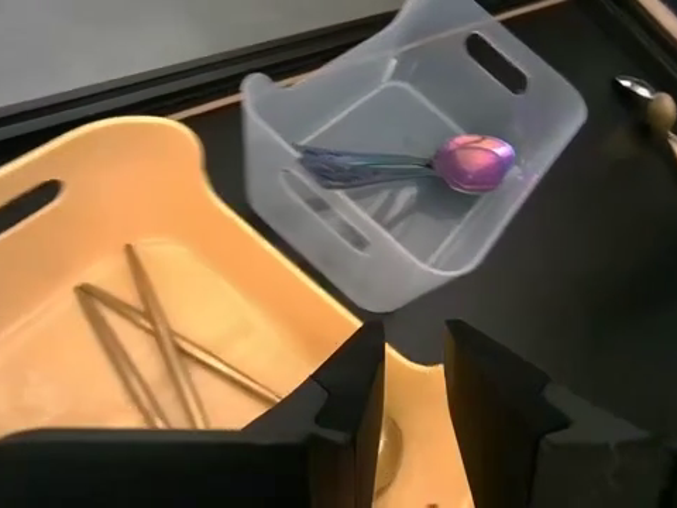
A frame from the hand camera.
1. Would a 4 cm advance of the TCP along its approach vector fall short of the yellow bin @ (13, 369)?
Yes.
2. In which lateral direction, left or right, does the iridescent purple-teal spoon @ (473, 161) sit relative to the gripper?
Right.
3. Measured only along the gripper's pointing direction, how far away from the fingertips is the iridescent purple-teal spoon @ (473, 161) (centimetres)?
21.7 cm.
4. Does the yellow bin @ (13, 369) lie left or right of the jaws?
Left.
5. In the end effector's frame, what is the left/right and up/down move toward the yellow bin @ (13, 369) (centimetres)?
16.5 cm to the left / 5.6 cm down.
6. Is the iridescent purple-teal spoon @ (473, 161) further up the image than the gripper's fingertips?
Yes.
